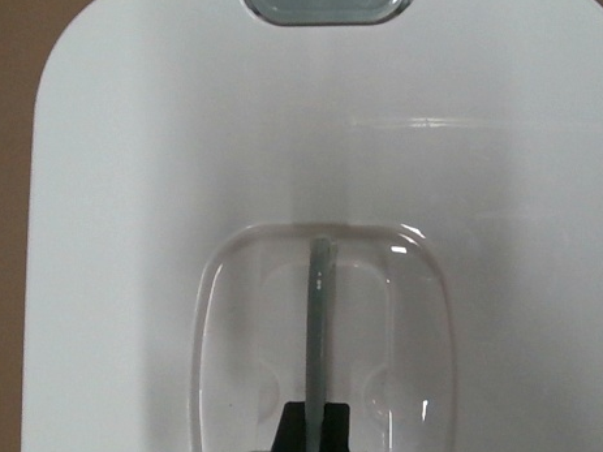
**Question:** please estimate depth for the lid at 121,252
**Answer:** Approximately 0.199 m.

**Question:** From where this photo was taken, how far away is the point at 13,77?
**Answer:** The point at 13,77 sits about 0.441 m away.

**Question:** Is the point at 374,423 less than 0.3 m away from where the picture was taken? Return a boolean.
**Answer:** true

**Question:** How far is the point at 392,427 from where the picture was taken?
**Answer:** The camera is 0.189 m from the point at 392,427.

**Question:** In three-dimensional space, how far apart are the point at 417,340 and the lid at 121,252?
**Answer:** Roughly 0.118 m in a straight line.

